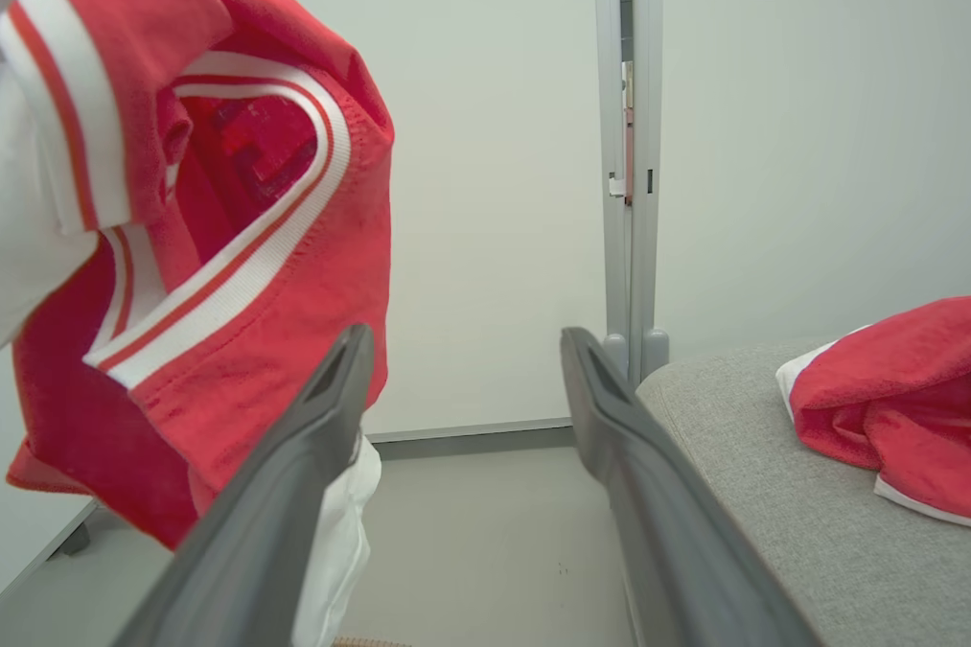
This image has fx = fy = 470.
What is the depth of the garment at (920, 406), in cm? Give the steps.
Actual size ≈ 12.7 cm
Edges: (920, 307), (920, 511)
Size in pixels = 511 - 307 = 204 px
Distance from the camera = focal length × actual size / size in pixels = 470 × 12.7 / 204 = 29.3 cm
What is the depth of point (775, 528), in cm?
29.2
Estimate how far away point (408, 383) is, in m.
0.837
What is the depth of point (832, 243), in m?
0.701
